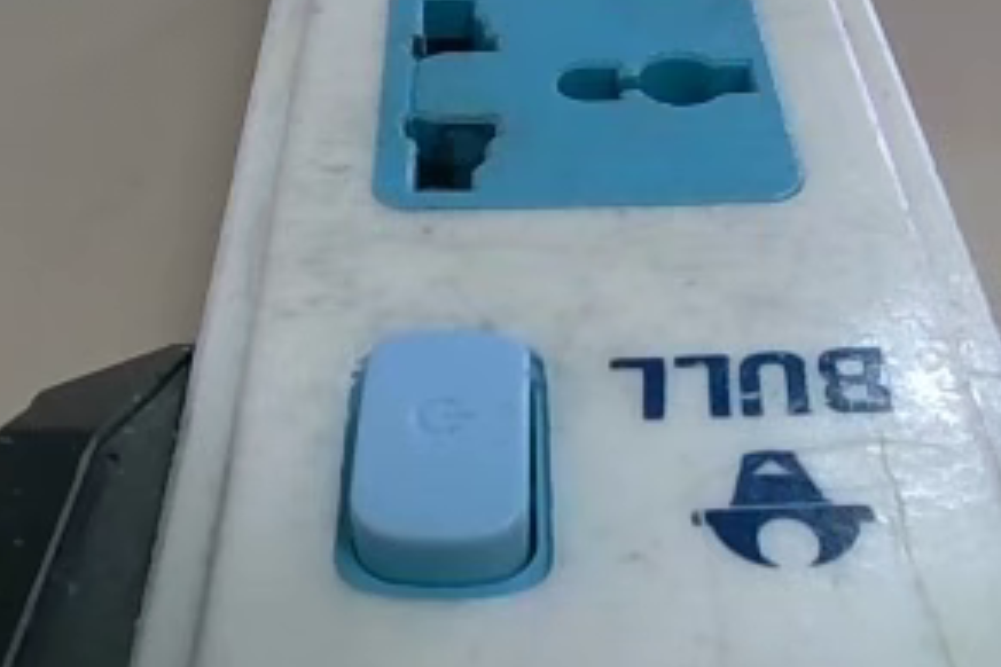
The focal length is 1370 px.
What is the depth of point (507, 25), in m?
0.120
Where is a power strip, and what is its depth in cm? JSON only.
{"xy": [627, 599], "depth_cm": 7.6}
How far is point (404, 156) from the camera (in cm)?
10.6
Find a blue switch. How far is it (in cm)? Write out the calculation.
Pixel: (442, 514)
Opposite edges: (349, 462), (541, 462)
Size in pixels = 541 - 349 = 192 px
Actual size ≈ 1.1 cm
Distance from the camera = focal length · actual size / size in pixels = 1370 · 1.1 / 192 = 7.8 cm
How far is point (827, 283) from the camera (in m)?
0.093
